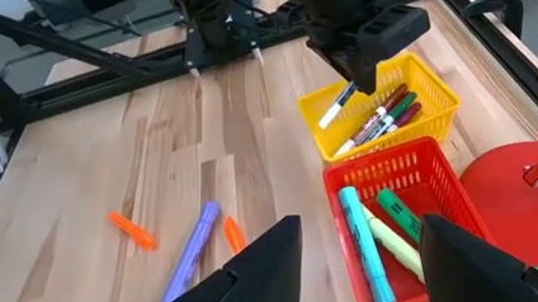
In camera coordinates, the orange marker at (138, 235) has a depth of 0.460 m.
In the left-right direction, the orange marker at (138, 235) is displaced from the claw by 0.224 m left.
Along the tool axis, the blue marker at (348, 196) sits beyond the tool tip by 0.262 m.
